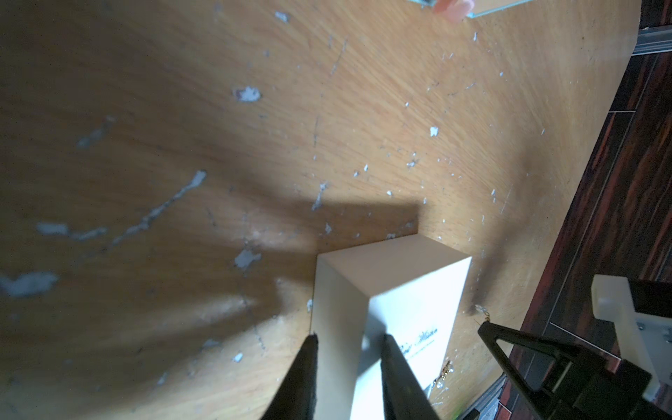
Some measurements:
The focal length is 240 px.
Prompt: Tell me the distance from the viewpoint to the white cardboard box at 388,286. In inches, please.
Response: 3.5 in

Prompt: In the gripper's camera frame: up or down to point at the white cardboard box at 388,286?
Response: up

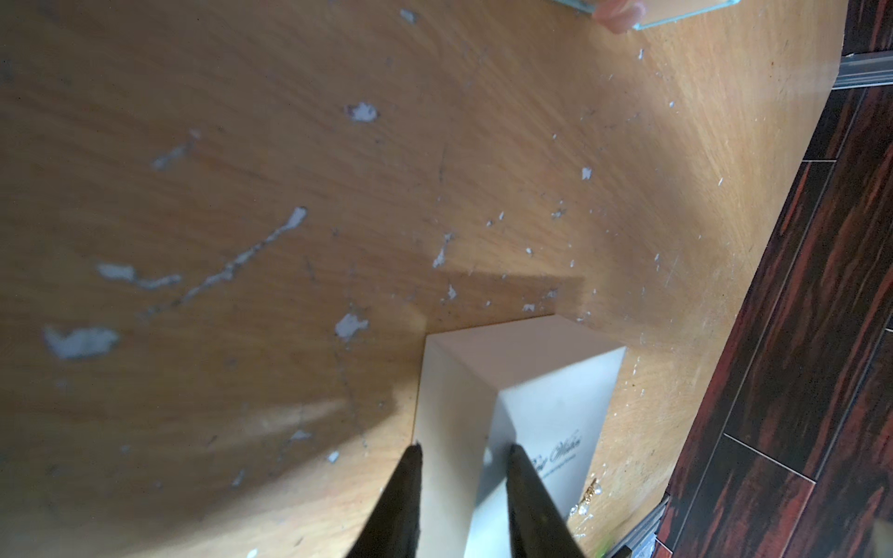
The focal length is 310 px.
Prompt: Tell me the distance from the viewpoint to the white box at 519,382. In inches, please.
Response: 3.4 in

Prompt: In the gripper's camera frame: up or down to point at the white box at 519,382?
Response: up

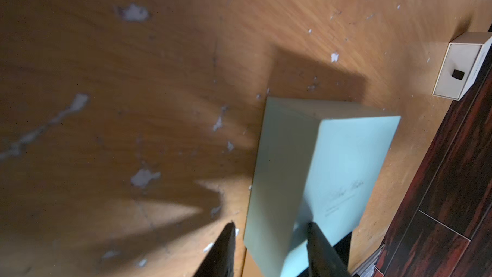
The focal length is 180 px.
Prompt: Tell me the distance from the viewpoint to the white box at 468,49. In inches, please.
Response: 10.4 in

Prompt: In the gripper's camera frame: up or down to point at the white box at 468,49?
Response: up

